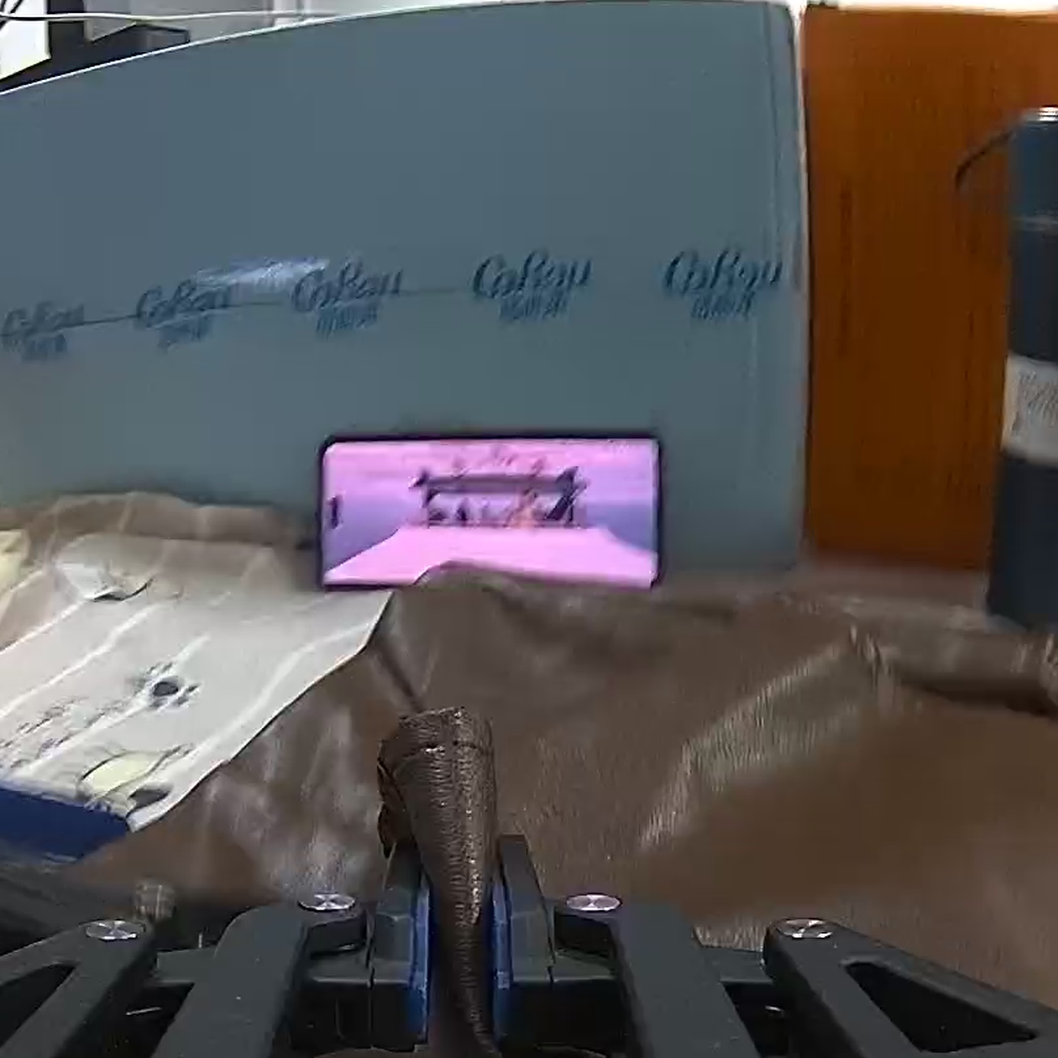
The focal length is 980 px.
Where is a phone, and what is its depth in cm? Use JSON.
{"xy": [413, 507], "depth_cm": 44.0}
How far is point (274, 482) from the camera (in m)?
0.467
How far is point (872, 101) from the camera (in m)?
0.372
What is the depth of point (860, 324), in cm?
42.0
